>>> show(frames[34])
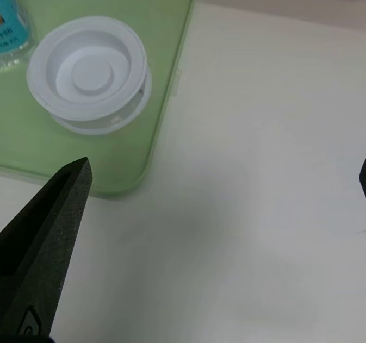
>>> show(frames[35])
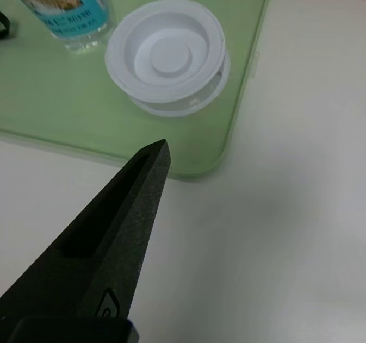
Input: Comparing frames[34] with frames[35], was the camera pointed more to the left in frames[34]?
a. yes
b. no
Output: b. no
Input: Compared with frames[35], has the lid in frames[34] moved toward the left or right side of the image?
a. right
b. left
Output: b. left
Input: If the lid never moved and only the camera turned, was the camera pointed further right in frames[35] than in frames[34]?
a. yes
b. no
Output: b. no
